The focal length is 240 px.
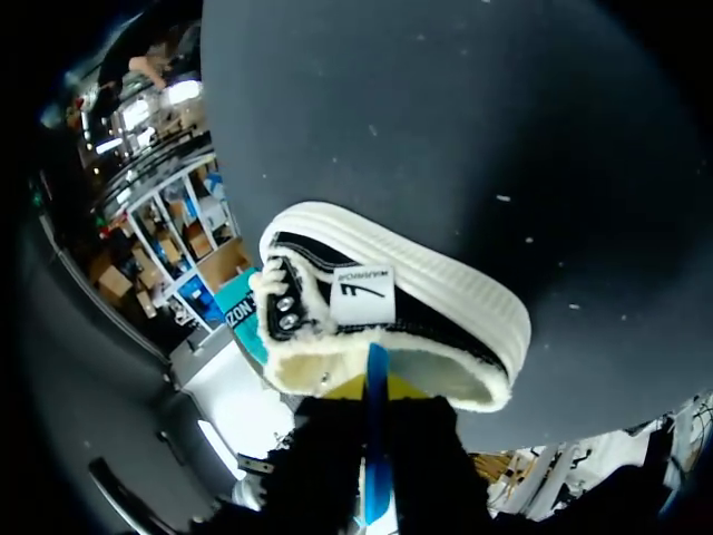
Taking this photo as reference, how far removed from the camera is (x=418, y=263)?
133mm

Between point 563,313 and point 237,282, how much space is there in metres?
0.651

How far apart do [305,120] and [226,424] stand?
4082mm

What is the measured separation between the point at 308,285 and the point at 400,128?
0.107 metres

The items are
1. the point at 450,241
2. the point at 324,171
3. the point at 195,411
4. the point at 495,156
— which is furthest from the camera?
the point at 195,411

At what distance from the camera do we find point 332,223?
0.163 metres

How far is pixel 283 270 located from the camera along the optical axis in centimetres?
16.7

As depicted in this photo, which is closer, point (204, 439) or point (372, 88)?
point (372, 88)

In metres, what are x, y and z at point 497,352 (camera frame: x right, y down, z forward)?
(0.061, 0.033, 0.098)

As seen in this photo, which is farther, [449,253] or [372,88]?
[449,253]

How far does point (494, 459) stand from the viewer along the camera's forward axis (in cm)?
180.0

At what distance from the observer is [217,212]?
1.964 m

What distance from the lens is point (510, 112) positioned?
61 millimetres

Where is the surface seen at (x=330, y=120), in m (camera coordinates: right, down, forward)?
(-0.027, -0.107, 0.124)

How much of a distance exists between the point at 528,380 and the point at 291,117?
277 millimetres

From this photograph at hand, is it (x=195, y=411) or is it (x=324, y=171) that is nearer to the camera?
(x=324, y=171)

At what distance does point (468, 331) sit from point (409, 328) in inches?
1.16

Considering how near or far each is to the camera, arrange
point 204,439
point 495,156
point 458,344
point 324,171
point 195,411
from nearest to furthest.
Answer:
point 495,156 → point 458,344 → point 324,171 → point 204,439 → point 195,411

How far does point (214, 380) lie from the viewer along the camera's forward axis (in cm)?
302.2

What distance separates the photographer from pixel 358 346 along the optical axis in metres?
0.113

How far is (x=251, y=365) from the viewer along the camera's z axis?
1.778 m

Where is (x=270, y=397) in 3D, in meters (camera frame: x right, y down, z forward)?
(-1.516, 1.686, 2.975)

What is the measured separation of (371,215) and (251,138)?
187 mm
